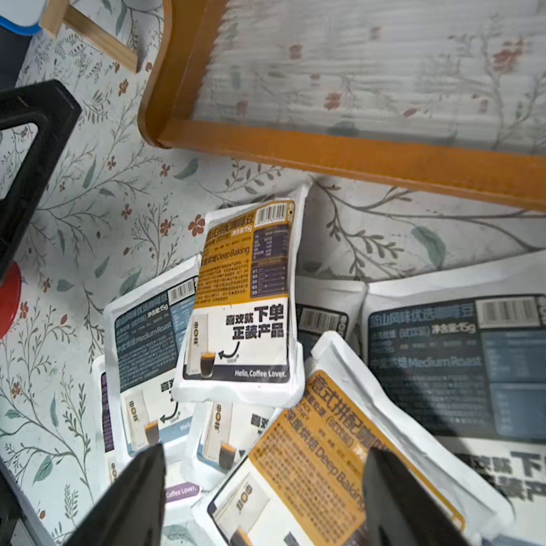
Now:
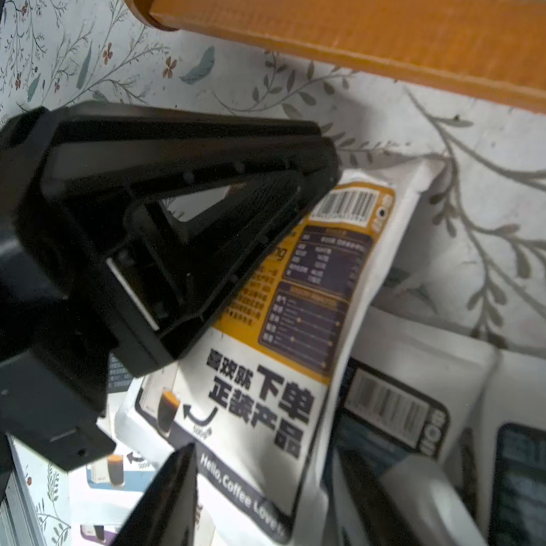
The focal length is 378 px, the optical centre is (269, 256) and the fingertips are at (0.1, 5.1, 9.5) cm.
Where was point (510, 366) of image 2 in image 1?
[372, 289]
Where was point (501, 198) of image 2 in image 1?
[356, 220]
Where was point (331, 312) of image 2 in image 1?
[280, 264]
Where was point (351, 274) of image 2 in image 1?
[284, 243]
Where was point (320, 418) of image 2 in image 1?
[288, 312]
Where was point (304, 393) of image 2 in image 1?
[279, 305]
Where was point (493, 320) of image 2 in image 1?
[361, 273]
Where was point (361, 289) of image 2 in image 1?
[291, 249]
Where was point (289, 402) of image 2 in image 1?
[273, 314]
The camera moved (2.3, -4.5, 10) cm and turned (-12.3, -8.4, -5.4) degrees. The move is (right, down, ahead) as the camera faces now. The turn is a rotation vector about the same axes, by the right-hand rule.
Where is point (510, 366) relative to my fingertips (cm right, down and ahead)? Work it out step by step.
Same point in image 1: (372, 289)
Lens distortion: small
Without the rotation = (372, 289) rotated by (12.3, 8.4, 5.4) degrees = (435, 220)
Parallax in y = 220 - 366 = -146 px
Pixels from centre = 220 - 256 = -36 px
Depth = (focal length × move down - pixels from centre × move ahead) / parallax = (378 × (-4.5) - (-36) × 10) / (-146) = (-1701 - (-360)) / (-146) = -1341 / (-146) = 9.2 cm
Right of the camera ≈ 5.9 cm
Down from the camera ≈ 2.5 cm
From the fingertips = (right, down, depth) - fingertips = (5.9, 2.5, 9.2) - (0.1, 5.1, 9.5) = (5.8, -2.6, -0.3) cm
Would closing now pinch that exact spot? no
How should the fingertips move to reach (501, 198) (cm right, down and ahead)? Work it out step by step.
Same point in image 1: (356, 220)
Lens distortion: small
Without the rotation = (356, 220) rotated by (12.3, 8.4, 5.4) degrees = (430, 143)
Parallax in x = 430 - 501 = -71 px
Pixels from centre = 430 - 269 = 161 px
Depth = (focal length × move right - pixels from centre × move ahead) / parallax = (378 × 2.3 - 161 × 10) / (-71) = (869.4 - 1610) / (-71) = -740.6 / (-71) = 10.4 cm
Right of the camera = (x - centre x) × depth / focal length = (501 - 269) × 10.4 / 378 = 6.4 cm
Down from the camera = (y - centre y) × depth / focal length = (198 - 256) × 10.4 / 378 = -1.6 cm
From the fingertips = (right, down, depth) - fingertips = (6.4, -1.6, 10.4) - (0.1, 5.1, 9.5) = (6.3, -6.7, 0.9) cm
Would closing now pinch that exact spot? no
